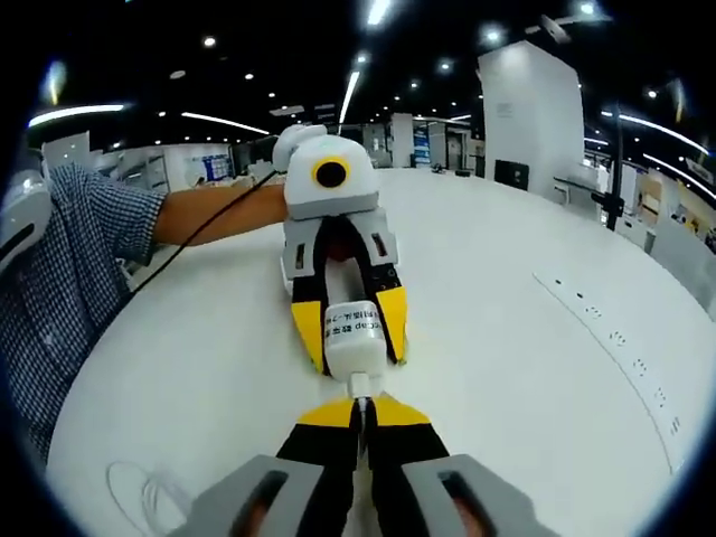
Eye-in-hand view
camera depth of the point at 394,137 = 5.5 m
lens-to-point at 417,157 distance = 5.6 m
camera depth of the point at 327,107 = 5.1 m
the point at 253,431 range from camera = 0.1 m
